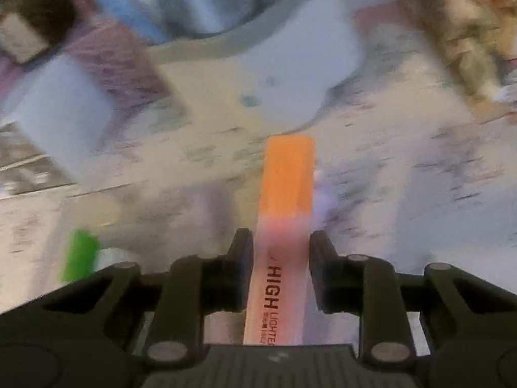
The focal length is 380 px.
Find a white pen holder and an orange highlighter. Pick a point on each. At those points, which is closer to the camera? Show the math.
White pen holder: pixel (265, 76), depth ≈ 22.7 cm
Orange highlighter: pixel (276, 302), depth ≈ 12.5 cm
Depths: 12.5 < 22.7
Answer: orange highlighter
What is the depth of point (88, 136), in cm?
35.0
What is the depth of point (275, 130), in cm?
26.2
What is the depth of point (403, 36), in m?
0.26
